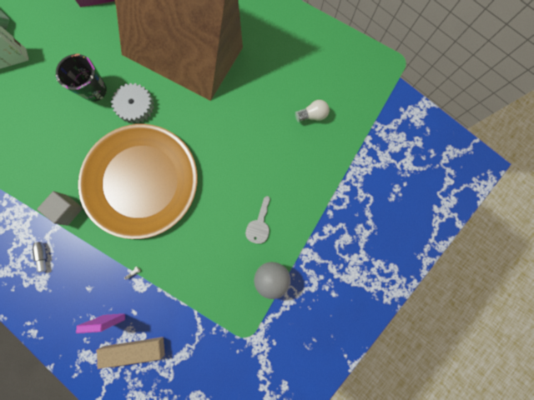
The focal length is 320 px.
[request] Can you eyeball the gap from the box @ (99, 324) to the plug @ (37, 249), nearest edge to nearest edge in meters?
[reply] 0.09 metres
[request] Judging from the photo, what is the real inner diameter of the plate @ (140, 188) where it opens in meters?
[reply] 0.14 metres
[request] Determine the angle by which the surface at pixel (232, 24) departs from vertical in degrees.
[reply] 0 degrees
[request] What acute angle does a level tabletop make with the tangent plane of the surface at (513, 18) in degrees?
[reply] 90 degrees
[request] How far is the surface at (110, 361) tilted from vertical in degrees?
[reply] 90 degrees
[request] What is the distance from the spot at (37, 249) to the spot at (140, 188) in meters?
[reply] 0.13 metres
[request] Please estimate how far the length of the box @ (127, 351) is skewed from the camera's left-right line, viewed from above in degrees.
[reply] 8 degrees
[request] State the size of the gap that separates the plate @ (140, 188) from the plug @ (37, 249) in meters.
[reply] 0.06 metres
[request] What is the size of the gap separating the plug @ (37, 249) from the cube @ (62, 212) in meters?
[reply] 0.03 metres
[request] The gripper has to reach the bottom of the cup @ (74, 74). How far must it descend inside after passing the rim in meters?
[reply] 0.04 metres
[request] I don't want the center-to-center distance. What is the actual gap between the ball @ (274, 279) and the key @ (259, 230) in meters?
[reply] 0.03 metres
